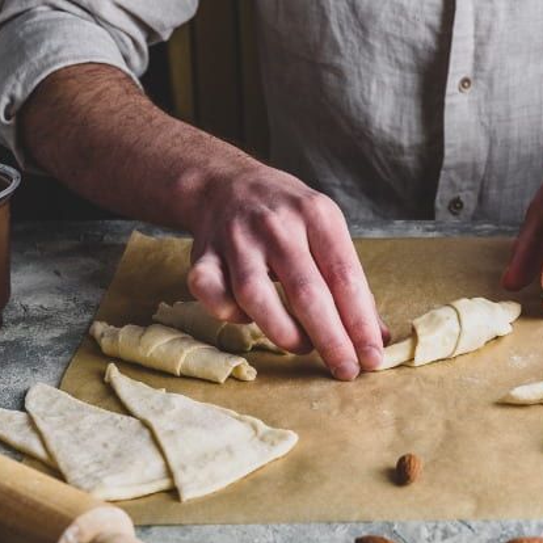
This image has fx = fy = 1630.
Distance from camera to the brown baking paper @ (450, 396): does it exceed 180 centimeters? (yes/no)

no

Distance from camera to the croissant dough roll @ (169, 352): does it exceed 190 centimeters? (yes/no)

no

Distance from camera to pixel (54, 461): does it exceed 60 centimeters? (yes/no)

yes

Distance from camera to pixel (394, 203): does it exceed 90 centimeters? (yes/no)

yes

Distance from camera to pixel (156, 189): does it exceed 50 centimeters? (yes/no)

yes

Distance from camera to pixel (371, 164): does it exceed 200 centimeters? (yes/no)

no

